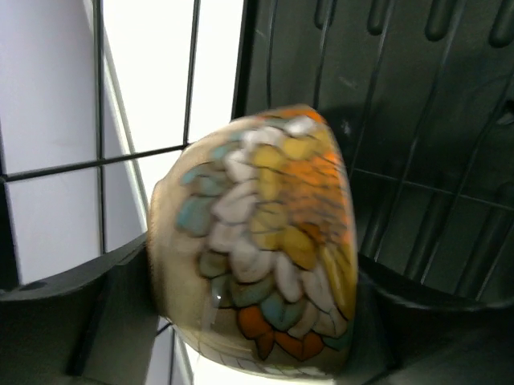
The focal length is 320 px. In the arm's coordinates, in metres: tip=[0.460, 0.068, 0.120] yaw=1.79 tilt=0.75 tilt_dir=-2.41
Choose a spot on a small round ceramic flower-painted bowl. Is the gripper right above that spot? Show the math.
Small round ceramic flower-painted bowl: at (252, 254)
Going straight down, the gripper lands at: (294, 196)
Gap right in the picture ≈ 0.031 m, ignoring height (the point only appears left of the landing spot because of the viewpoint)
Gap up in the picture ≈ 0.017 m, ignoring height (the point only appears below the landing spot because of the viewpoint)
Picture right, in the arm's axes = (cos(yaw), sin(yaw)) = (cos(1.79), sin(1.79)) = (-0.217, 0.976)
Picture up, in the arm's axes = (-sin(yaw), cos(yaw)) = (-0.976, -0.217)
Move = gap right × picture right + gap up × picture up = 0.031 × (-0.217, 0.976) + 0.017 × (-0.976, -0.217) = (-0.023, 0.027) m
Target = tip + move = (0.460, 0.068) + (-0.023, 0.027) = (0.437, 0.095) m
Distance to move = √((-0.023)² + 0.027²) = 0.035 m
Lined up (within 0.02 m)? 0.035 ≥ 0.02, so no
